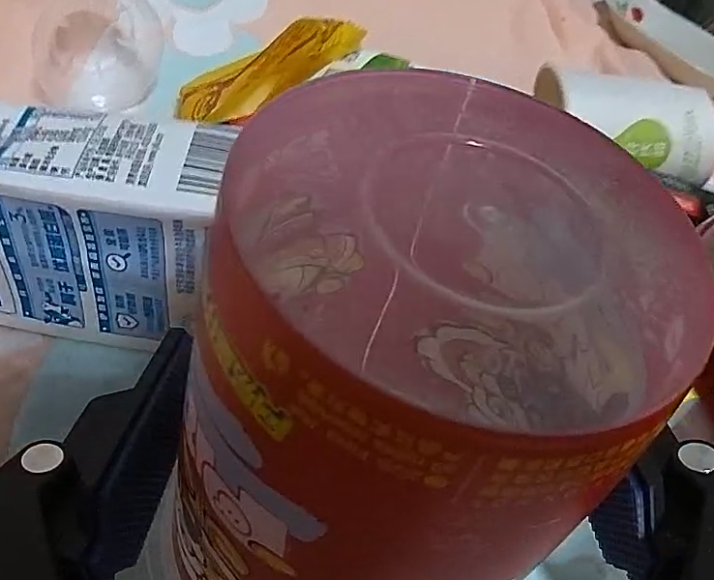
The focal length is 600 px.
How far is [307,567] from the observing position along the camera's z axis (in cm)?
7.7

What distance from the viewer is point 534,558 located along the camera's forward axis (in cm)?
7.8

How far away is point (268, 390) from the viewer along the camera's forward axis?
6.1cm

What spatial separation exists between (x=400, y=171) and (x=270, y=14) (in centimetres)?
32.6

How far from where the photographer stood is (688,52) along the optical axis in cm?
50.2

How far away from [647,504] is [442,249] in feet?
0.168

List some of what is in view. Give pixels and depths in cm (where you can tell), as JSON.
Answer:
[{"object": "red plastic snack cup", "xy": [434, 333], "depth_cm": 5.8}, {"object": "yellow wrapper", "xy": [260, 72], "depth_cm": 21.5}, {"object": "clear dome lid", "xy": [96, 43]}]

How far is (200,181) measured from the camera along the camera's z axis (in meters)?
0.146

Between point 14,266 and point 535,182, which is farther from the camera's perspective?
point 14,266

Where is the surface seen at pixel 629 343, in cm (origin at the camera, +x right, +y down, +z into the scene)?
(3.0, 0.7, 6.2)

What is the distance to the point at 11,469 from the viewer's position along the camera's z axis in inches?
2.96

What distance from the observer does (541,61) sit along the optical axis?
39.0cm

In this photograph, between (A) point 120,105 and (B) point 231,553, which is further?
(A) point 120,105

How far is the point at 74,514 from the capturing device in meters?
0.074

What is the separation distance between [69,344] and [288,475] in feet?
0.468

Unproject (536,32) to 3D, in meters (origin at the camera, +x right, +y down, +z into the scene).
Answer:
(0.135, -0.188, 0.400)

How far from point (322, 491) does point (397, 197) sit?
0.035 metres
